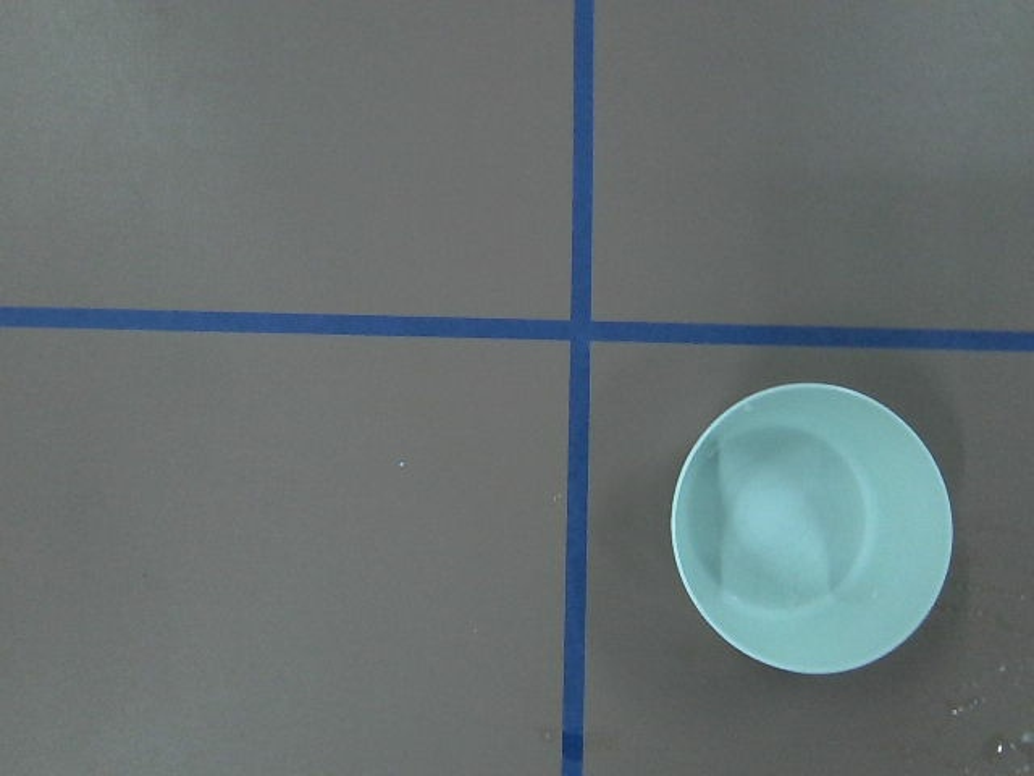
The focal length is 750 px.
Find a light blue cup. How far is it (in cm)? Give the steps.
Location: (813, 510)
Endpoints: (811, 383), (811, 673)
Apparent size = 673 - 383 = 290 px
True size ~ 12.8 cm
Distance = focal length * true size / apparent size = 750 * 12.8 / 290 = 33.1 cm
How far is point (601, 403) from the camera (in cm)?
37.0
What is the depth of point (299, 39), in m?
0.381
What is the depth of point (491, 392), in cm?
37.0
